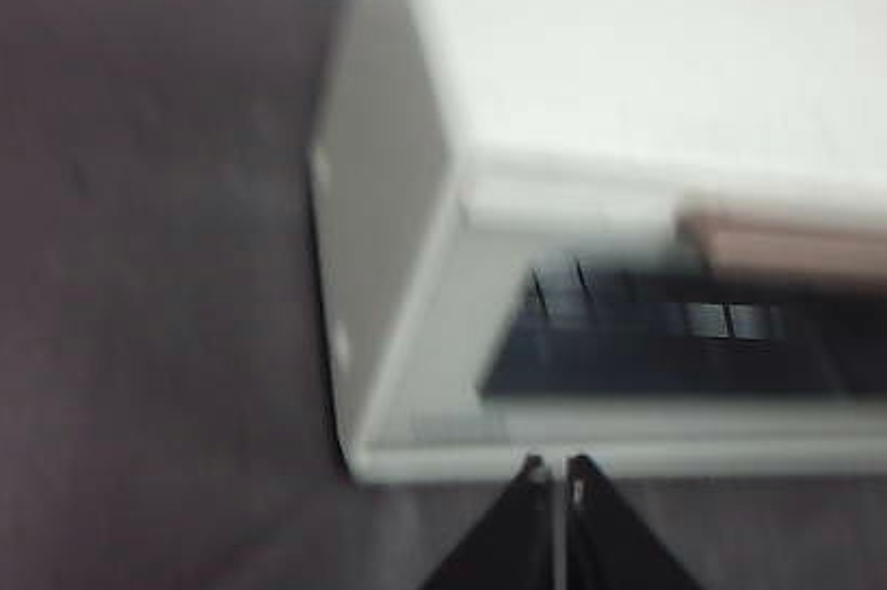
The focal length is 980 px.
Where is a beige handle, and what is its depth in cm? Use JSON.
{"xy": [749, 245], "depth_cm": 31.7}
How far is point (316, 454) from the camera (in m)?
0.43
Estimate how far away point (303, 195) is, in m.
0.55
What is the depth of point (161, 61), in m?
0.59
